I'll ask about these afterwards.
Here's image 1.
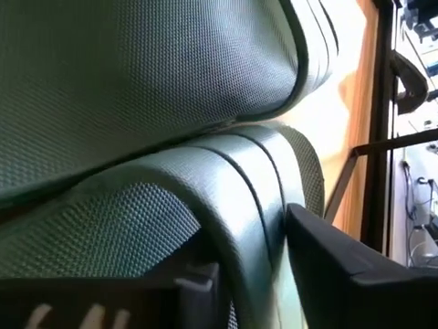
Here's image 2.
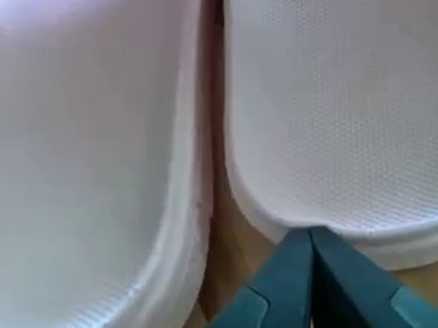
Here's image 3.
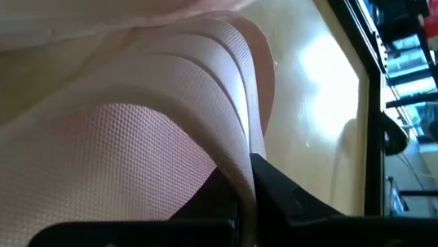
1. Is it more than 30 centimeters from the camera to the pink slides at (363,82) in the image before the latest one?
nope
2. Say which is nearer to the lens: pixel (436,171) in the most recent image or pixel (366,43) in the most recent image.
pixel (366,43) in the most recent image
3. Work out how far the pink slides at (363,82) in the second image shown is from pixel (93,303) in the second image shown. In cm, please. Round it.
~9 centimeters
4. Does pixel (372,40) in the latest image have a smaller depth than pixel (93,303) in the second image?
nope
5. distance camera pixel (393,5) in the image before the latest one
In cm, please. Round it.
~12 centimeters
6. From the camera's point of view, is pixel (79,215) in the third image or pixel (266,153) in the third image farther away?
pixel (266,153) in the third image
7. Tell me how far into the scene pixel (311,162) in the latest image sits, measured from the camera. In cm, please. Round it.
~28 centimeters
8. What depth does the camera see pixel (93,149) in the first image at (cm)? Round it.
~11 centimeters
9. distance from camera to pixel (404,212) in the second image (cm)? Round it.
~10 centimeters
